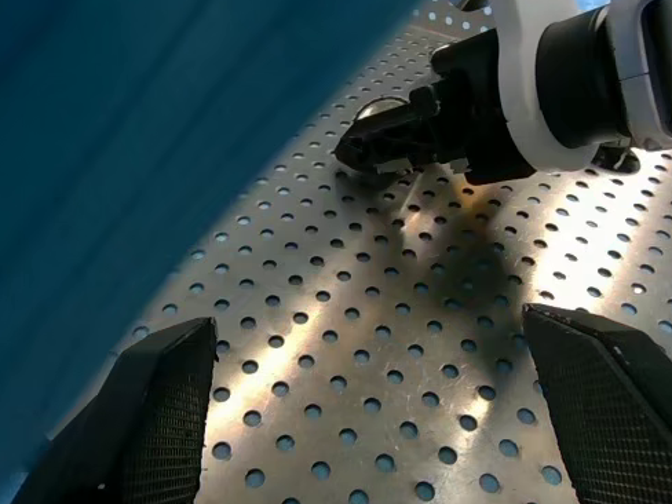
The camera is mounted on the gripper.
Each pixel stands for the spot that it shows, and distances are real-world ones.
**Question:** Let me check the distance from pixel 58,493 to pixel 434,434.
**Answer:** around 155 mm

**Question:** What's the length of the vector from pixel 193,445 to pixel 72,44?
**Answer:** around 62 mm

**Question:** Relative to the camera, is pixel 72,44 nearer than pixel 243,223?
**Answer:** yep

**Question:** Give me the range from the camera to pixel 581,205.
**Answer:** around 289 mm

